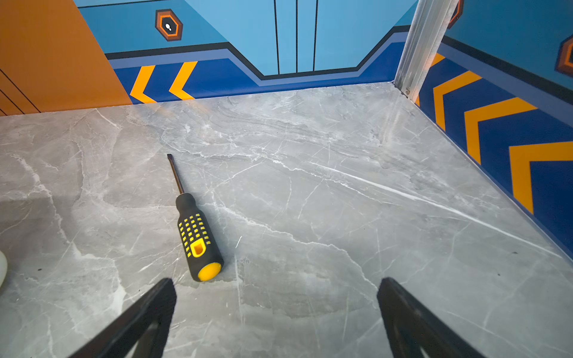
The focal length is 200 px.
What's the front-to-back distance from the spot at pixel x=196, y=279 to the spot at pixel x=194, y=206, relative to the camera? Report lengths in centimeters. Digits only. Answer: 4.7
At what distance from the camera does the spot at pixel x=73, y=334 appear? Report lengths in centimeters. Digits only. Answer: 15.4
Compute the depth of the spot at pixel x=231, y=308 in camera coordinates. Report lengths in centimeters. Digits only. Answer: 16.1
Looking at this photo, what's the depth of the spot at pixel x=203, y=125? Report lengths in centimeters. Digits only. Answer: 33.6
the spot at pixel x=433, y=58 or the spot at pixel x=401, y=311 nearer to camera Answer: spot at pixel x=401, y=311
